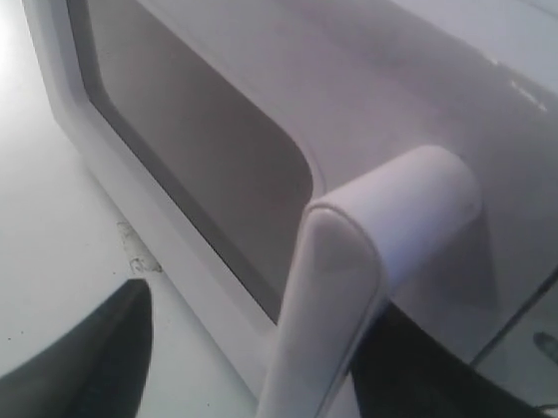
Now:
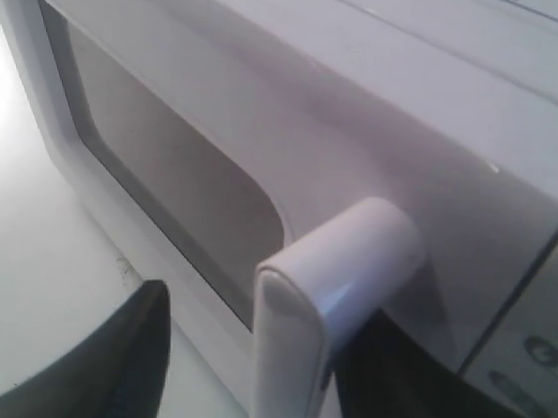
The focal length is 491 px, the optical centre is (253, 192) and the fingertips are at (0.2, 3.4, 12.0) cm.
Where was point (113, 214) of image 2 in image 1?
[118, 174]
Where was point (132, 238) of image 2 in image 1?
[136, 199]
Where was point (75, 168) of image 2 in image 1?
[81, 127]
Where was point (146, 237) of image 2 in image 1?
[151, 198]
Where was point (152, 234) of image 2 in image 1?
[157, 195]
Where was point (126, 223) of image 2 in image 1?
[131, 184]
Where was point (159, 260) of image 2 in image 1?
[164, 225]
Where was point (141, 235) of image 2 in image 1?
[146, 196]
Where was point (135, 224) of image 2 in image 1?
[140, 185]
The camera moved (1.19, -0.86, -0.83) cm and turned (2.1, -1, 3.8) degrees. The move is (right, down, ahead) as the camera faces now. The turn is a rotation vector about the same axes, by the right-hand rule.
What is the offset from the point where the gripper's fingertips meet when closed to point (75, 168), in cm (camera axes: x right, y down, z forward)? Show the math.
Match in image 1: (81, 127)
Lens distortion: small
Without the rotation = (81, 127) rotated by (-2.1, 1, -3.8) degrees = (88, 157)
Disparity in x = 88 - 75 = 13 px
Pixels from centre = 88 - 253 = -165 px
Depth = (focal length * move right - pixels from centre * move ahead) / disparity = (491 * 1.19 - (-165) * (-0.83)) / 13 = (584.29 - 136.95) / 13 = 447.34 / 13 = 34.4 cm
Right of the camera = (x - centre x) * depth / focal length = (75 - 253) * 34.4 / 491 = -12.5 cm
Down from the camera = (y - centre y) * depth / focal length = (168 - 192) * 34.4 / 491 = -1.7 cm
Offset = (right, down, depth) - fingertips = (-12.5, -1.7, 34.4) - (0.2, 3.4, 12.0) = (-12.7, -5.1, 22.4) cm
Between the fingers? no
